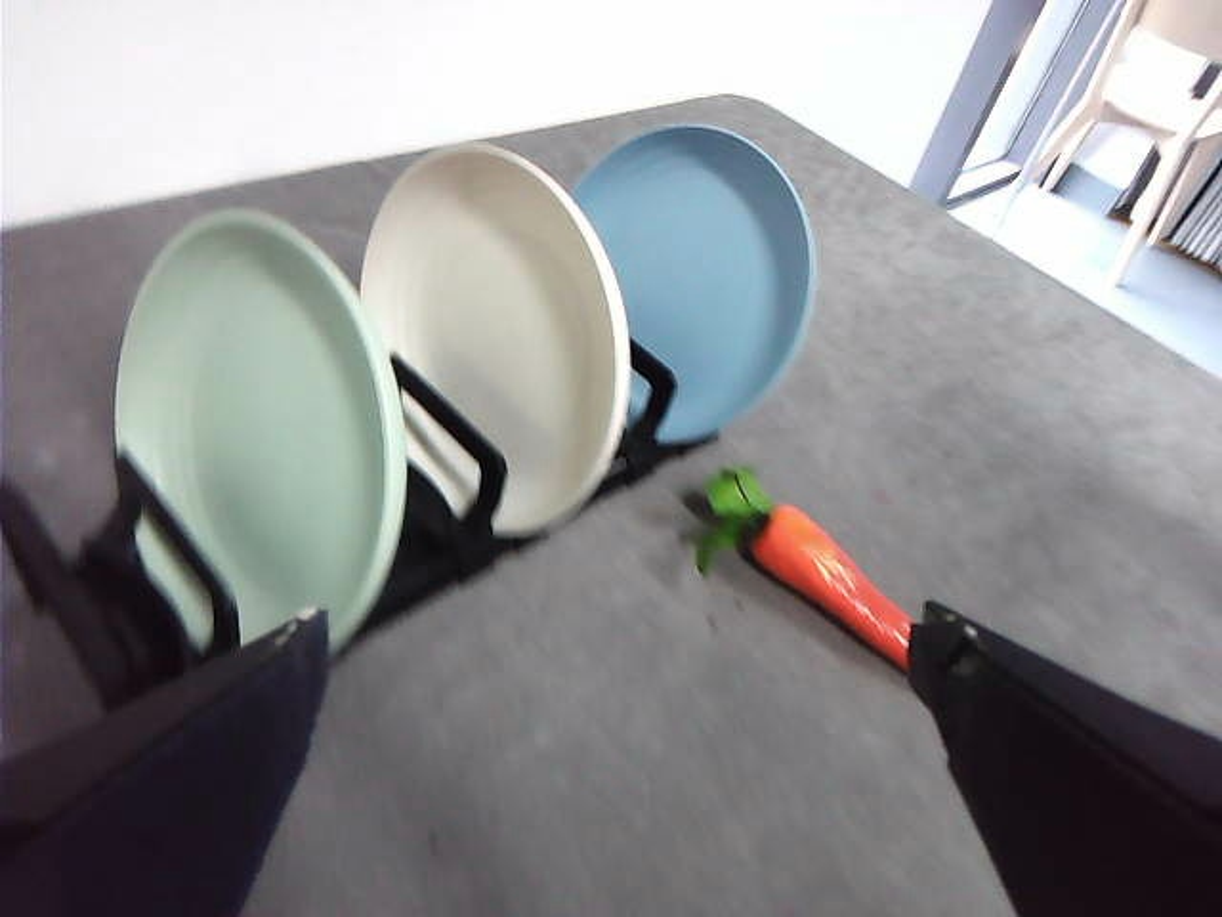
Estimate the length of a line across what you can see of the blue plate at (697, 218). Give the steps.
True size ≈ 19.2 cm
Edges: (664, 129), (757, 398)
Size in pixels = √((757 - 664)² + (398 - 129)²) = 285 px
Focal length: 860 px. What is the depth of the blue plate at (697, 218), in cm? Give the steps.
Depth = focal length · true size / size in pixels = 860 · 19.2 / 285 = 57.9 cm
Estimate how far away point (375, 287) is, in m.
0.519
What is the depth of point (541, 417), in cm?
47.5
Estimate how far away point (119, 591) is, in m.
0.419
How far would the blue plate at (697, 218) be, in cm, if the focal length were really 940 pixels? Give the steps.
Depth = focal length · true size / size in pixels = 940 · 19.2 / 285 = 63.3 cm
